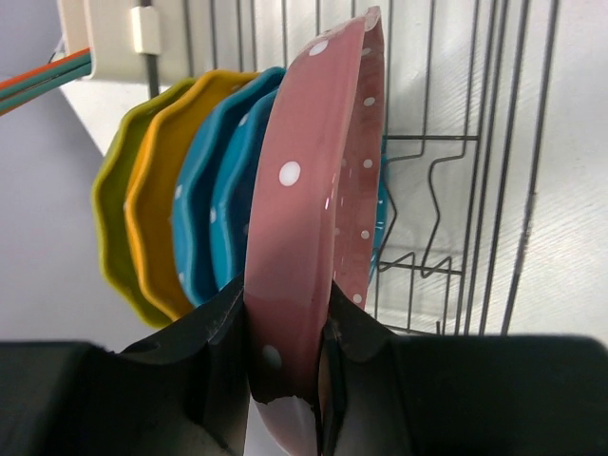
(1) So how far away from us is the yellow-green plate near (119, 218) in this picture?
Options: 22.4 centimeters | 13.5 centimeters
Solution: 22.4 centimeters
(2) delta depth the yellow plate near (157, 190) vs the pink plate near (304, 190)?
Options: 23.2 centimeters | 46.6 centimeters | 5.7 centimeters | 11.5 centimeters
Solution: 11.5 centimeters
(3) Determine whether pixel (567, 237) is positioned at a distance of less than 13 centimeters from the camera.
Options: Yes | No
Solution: No
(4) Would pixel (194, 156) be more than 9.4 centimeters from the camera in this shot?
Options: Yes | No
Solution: Yes
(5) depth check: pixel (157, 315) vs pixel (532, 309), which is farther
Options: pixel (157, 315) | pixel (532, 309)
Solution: pixel (532, 309)
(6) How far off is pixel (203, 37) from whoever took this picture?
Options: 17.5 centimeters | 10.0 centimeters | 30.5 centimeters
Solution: 30.5 centimeters
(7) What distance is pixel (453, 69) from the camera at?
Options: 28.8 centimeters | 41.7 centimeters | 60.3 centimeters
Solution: 28.8 centimeters
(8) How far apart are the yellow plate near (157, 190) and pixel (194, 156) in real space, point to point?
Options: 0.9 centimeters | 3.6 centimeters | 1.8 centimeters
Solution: 3.6 centimeters
